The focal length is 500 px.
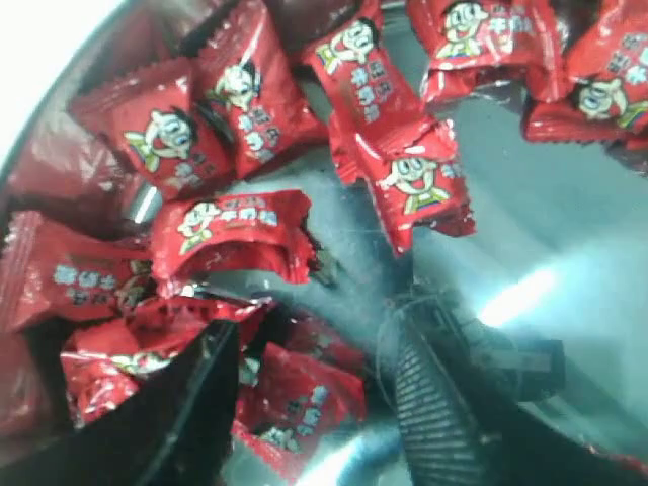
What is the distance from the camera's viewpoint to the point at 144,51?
0.393 ft

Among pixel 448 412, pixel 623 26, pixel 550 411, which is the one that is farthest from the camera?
pixel 550 411

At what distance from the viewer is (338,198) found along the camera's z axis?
0.136 meters

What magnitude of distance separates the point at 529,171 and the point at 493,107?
0.019m

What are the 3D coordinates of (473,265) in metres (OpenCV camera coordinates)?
(0.040, 0.012, 0.133)

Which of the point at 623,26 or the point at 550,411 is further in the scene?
the point at 550,411

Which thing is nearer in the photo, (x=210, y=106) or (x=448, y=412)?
(x=448, y=412)

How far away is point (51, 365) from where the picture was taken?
126 millimetres

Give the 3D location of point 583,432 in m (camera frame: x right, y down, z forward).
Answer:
(0.068, 0.055, 0.130)

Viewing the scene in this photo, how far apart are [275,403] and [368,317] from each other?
33mm

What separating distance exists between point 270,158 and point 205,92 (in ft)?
0.075

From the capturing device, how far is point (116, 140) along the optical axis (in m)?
0.122

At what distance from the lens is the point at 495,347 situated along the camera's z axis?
0.133 meters

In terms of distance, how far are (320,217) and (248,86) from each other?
0.128ft

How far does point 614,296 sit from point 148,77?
128 mm

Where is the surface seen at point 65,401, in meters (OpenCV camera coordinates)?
(-0.066, 0.047, 0.131)

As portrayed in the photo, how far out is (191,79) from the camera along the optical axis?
4.75 inches

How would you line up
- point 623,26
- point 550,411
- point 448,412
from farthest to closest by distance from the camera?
point 550,411 → point 623,26 → point 448,412

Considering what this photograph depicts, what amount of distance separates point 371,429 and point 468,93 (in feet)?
0.306

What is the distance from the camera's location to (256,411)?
0.124 metres

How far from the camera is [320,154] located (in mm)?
136

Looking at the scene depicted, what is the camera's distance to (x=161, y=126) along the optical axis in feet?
0.396
